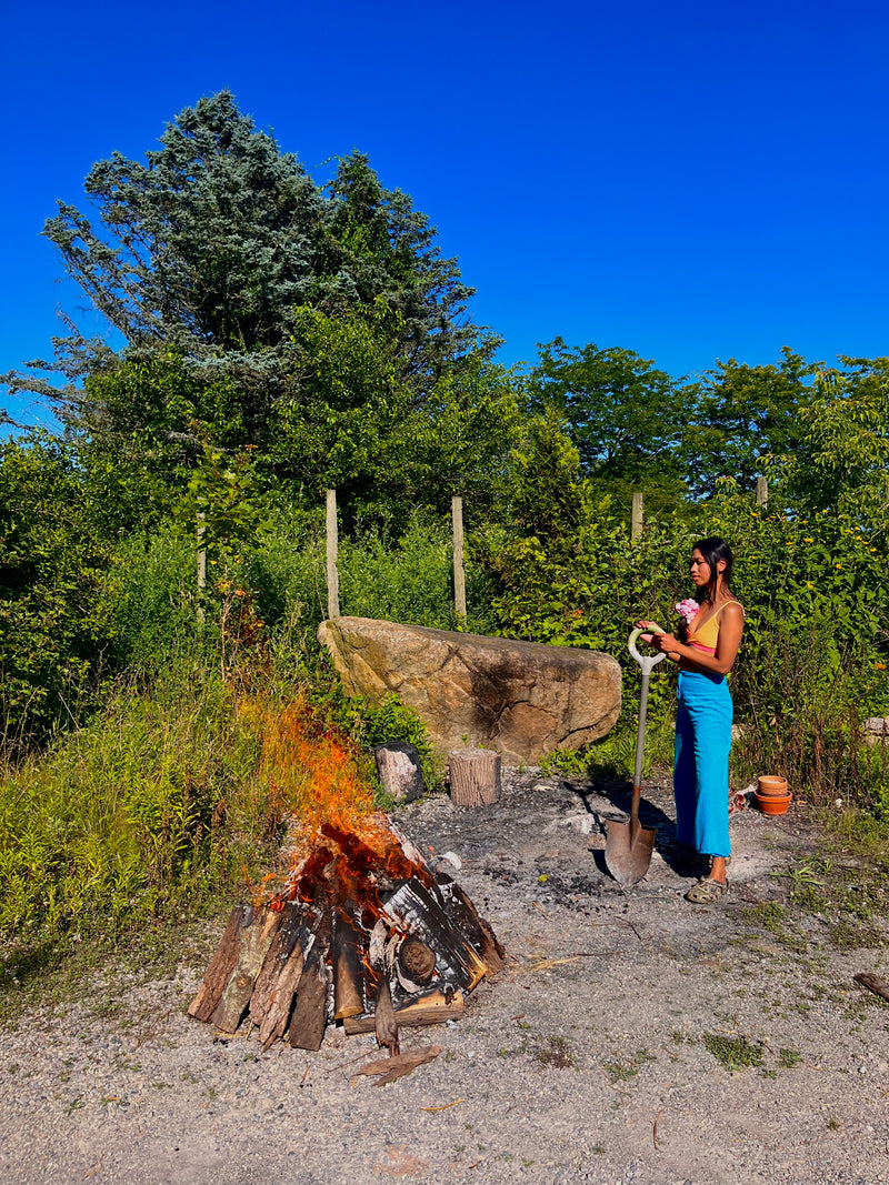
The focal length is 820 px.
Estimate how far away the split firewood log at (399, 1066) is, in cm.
298.0
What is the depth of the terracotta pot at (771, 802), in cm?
558.6
